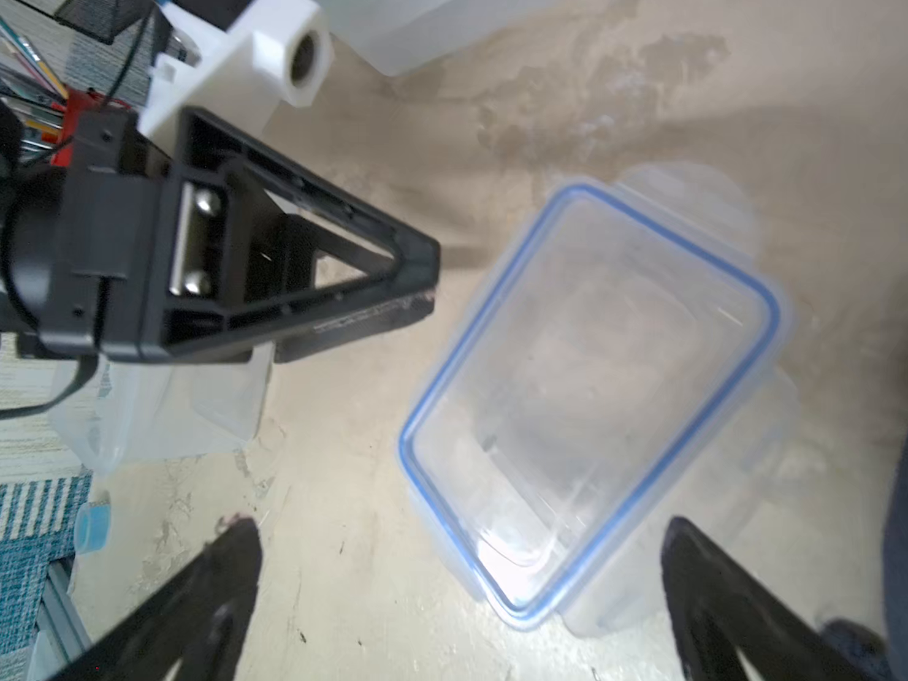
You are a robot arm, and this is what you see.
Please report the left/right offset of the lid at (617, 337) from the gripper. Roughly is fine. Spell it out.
Seven centimetres to the right
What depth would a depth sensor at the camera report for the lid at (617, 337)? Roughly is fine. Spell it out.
Nineteen centimetres
